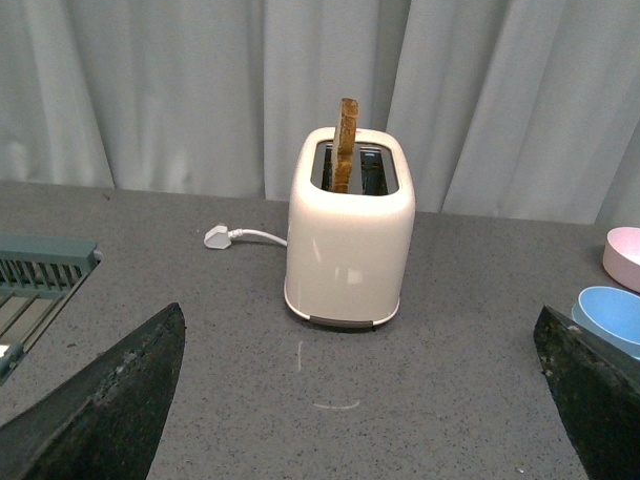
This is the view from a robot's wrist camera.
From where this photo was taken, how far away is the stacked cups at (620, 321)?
453 millimetres
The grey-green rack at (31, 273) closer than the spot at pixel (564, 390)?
No
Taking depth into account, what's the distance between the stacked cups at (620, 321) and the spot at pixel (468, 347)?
164 millimetres
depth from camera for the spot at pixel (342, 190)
413 millimetres
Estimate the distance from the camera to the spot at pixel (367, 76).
611 millimetres
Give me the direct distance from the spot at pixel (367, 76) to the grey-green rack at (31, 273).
561 millimetres
